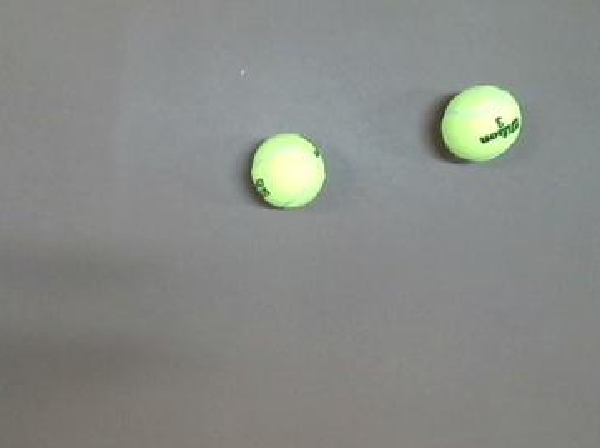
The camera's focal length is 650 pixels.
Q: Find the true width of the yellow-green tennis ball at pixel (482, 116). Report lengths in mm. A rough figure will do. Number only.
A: 67
